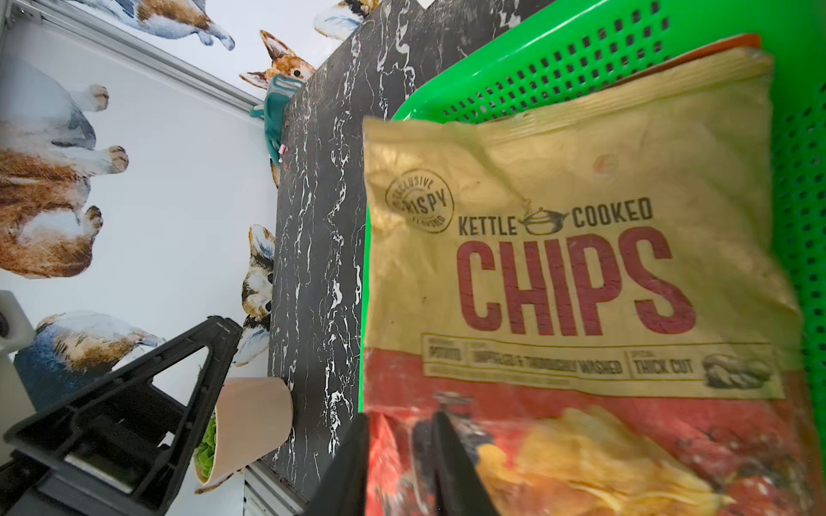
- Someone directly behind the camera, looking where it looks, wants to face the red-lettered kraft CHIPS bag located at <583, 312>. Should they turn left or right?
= right
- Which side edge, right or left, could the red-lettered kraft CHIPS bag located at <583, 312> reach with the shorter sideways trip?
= right
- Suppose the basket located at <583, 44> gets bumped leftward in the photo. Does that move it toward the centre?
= yes
